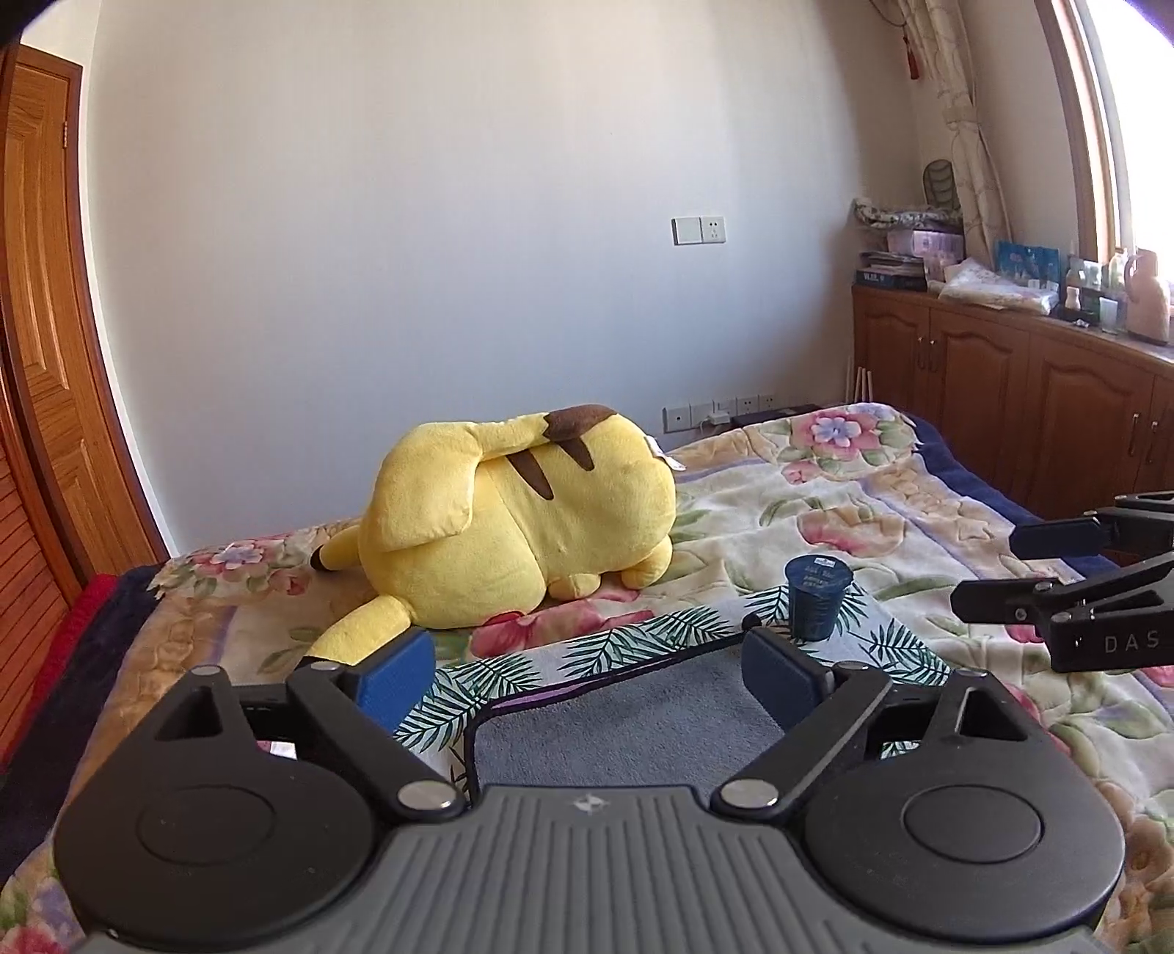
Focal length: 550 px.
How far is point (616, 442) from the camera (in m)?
0.632
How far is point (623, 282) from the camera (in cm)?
150.8
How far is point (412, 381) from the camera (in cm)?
149.7
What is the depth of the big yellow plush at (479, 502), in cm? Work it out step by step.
True size: about 22.1 cm
Endpoints: (460, 422), (507, 612)
Size in pixels = sqrt((507 - 460)^2 + (612 - 422)^2) = 196 px
Distance = focal length * true size / size in pixels = 550 * 22.1 / 196 = 62.0 cm
